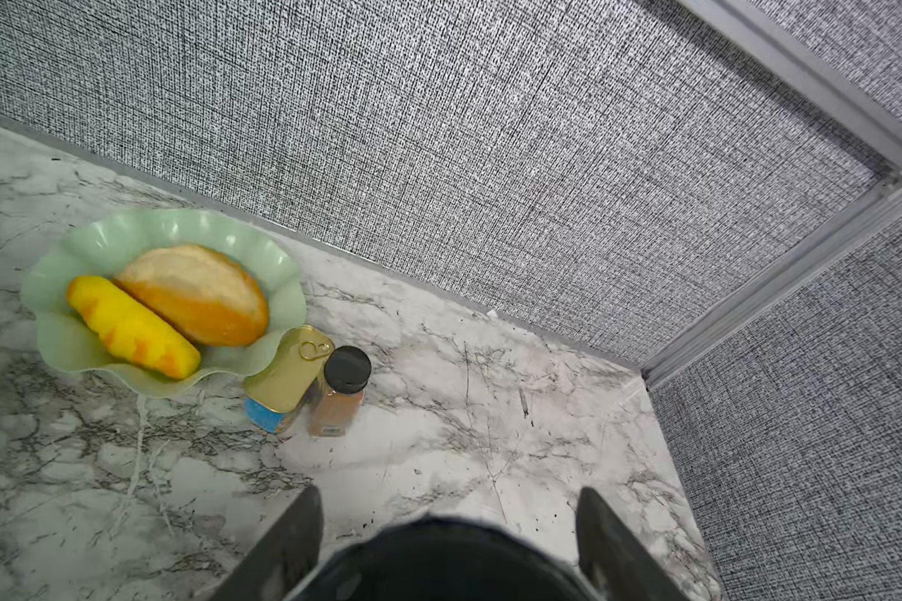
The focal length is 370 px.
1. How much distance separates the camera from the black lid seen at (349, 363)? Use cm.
~35.3 cm
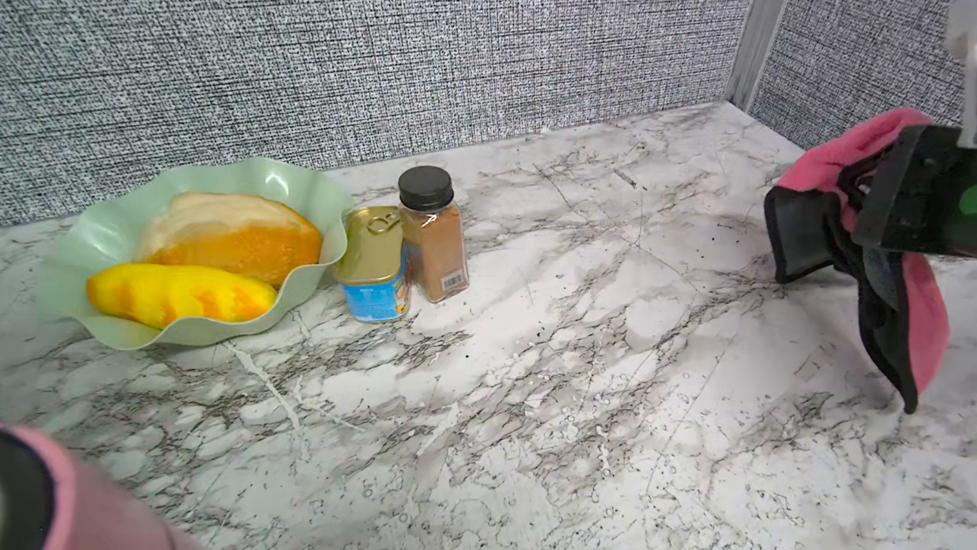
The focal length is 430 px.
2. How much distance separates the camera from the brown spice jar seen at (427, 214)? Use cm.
~34.4 cm
